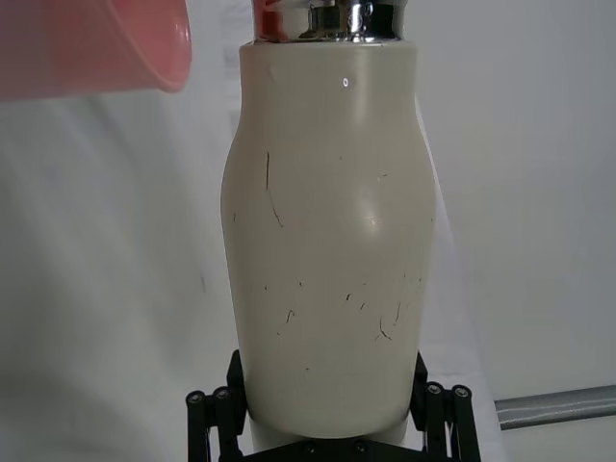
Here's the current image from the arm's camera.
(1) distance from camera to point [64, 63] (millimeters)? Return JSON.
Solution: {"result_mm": 84}
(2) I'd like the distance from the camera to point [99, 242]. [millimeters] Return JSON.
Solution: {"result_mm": 204}
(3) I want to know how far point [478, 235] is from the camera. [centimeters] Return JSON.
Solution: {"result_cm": 65.3}
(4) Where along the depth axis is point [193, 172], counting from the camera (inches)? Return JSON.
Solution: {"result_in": 15.0}
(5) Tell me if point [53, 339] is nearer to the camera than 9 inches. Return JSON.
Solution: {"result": true}
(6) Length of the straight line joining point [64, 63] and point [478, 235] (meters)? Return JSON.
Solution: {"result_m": 0.666}
